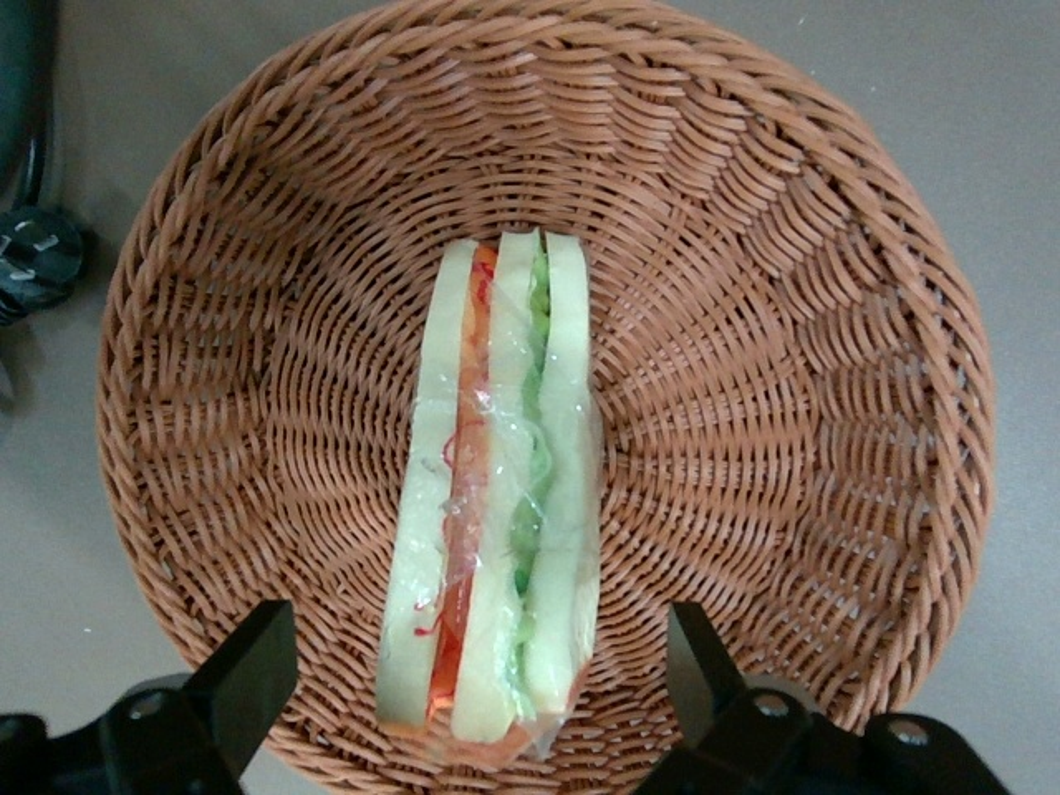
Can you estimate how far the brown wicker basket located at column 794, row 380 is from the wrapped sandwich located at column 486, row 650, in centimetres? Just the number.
14.7

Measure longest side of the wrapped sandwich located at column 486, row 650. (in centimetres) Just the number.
15.5

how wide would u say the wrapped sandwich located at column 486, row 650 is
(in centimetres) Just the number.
5.1

